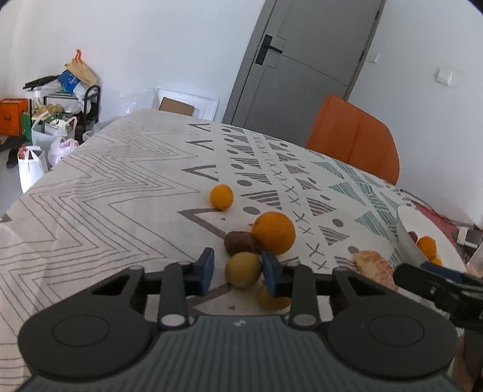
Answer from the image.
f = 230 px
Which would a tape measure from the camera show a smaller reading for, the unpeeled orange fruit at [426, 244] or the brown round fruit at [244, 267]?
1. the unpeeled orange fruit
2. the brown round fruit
2.
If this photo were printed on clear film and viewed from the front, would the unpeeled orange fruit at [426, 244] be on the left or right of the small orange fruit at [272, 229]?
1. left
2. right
2.
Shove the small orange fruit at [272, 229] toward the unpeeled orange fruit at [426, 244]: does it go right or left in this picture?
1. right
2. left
1.
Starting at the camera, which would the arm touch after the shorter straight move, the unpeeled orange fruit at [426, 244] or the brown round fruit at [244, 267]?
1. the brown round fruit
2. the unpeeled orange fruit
1.
